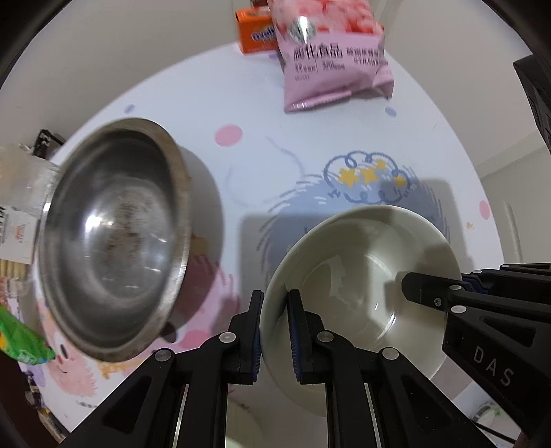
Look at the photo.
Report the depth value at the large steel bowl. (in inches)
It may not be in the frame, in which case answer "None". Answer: The large steel bowl has a depth from the camera of 6.1 inches.
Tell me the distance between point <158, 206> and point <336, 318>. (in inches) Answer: As the crow flies, point <158, 206> to point <336, 318> is 6.5 inches.
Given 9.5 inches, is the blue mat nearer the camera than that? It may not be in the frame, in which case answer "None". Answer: None
